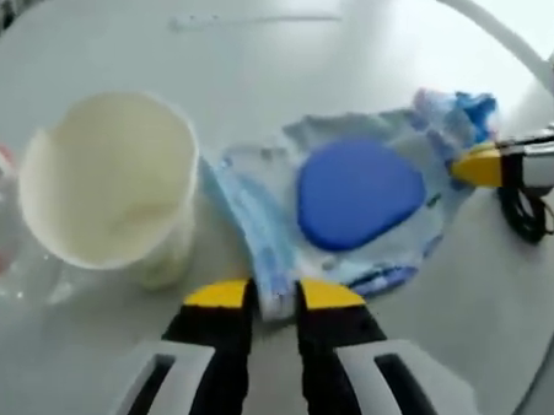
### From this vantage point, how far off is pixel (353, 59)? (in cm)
28.7 cm

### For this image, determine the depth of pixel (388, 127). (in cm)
19.9 cm

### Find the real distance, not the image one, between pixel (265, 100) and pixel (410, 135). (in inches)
5.2 in

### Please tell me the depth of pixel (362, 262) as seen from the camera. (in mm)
151 mm

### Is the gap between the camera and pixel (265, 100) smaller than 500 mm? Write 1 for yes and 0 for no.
1

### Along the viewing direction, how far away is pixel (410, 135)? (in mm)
194 mm

